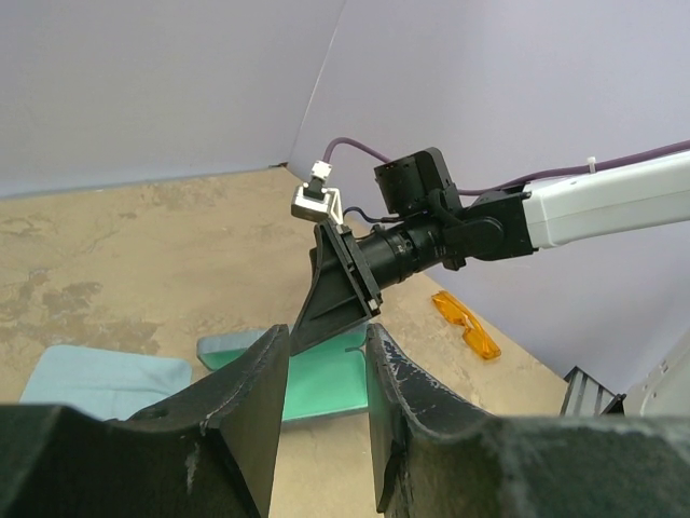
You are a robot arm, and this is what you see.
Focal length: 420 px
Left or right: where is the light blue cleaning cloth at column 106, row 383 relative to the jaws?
Left

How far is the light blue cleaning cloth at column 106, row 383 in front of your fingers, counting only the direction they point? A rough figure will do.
0.10 meters

